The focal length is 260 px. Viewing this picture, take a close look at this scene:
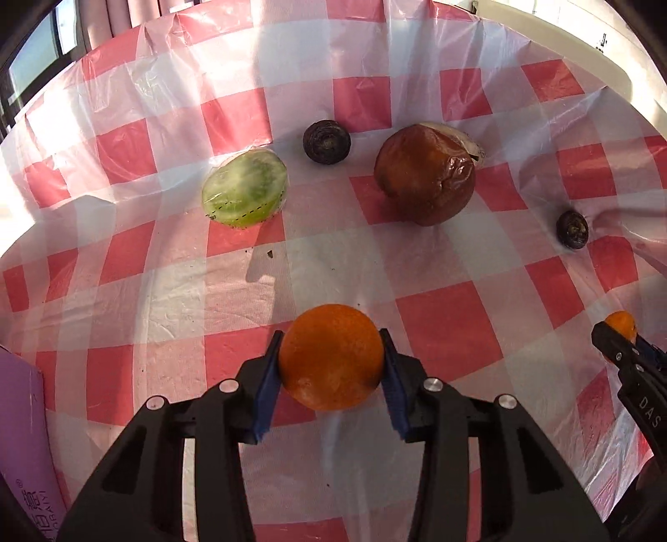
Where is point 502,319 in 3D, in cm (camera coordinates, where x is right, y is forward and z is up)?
(10.8, 13.6, -2.8)

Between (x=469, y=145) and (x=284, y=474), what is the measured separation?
27.5 centimetres

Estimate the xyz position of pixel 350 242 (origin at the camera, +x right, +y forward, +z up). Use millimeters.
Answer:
(12, 165, 21)

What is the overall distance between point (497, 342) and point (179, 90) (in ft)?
0.944

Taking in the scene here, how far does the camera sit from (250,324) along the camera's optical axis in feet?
0.449

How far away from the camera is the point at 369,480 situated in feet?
0.309

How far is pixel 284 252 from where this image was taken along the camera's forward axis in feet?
0.529

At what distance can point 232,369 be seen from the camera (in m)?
0.124

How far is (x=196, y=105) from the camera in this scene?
5.98 inches

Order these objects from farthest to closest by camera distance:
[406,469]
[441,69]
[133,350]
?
[441,69]
[133,350]
[406,469]

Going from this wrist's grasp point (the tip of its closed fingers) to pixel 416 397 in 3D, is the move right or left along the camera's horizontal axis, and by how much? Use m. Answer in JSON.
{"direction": "right", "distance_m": 0.027}

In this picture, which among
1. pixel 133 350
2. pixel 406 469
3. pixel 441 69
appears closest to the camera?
pixel 406 469

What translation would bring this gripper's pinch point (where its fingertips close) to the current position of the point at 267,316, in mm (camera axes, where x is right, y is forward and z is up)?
(-36, 9, 11)

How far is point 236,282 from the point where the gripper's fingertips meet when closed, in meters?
0.069

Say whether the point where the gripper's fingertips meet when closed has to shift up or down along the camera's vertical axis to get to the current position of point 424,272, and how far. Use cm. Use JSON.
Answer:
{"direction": "up", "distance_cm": 3.6}

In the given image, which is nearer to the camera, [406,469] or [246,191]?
[406,469]

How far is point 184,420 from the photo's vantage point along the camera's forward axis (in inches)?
2.42

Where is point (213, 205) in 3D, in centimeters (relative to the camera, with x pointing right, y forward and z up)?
(-7.6, 14.7, 4.4)

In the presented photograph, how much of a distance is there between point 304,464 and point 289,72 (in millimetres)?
260

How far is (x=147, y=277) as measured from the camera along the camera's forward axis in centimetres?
15.3

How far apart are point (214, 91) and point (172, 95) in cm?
3.6

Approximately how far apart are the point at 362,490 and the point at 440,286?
124mm

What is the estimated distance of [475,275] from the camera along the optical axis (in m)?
0.153

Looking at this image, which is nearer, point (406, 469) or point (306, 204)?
point (406, 469)

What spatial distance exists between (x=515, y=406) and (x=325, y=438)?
8.7 cm

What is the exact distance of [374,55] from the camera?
0.507ft

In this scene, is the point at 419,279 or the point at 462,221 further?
the point at 462,221
